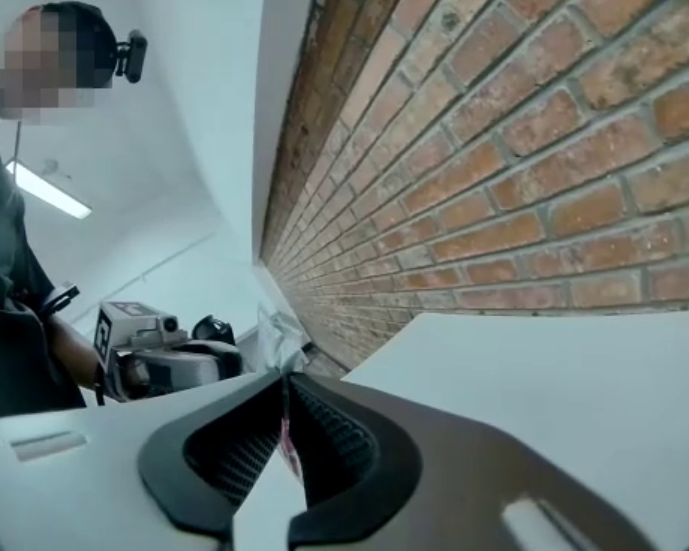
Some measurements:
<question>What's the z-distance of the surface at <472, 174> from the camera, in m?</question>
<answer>The surface at <472, 174> lies at roughly 0.329 m from the camera.</answer>
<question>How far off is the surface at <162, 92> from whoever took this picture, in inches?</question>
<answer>The surface at <162, 92> appears at a camera distance of 50.0 in.</answer>
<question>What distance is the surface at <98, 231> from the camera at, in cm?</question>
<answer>The camera is separated from the surface at <98, 231> by 201.7 cm.</answer>
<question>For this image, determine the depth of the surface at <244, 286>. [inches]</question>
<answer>The range from the camera to the surface at <244, 286> is 108.6 in.</answer>
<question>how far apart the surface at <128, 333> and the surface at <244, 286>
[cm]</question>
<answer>distance from the surface at <128, 333> to the surface at <244, 286> is roughly 280.4 cm</answer>
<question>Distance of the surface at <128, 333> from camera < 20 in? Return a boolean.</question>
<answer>True</answer>
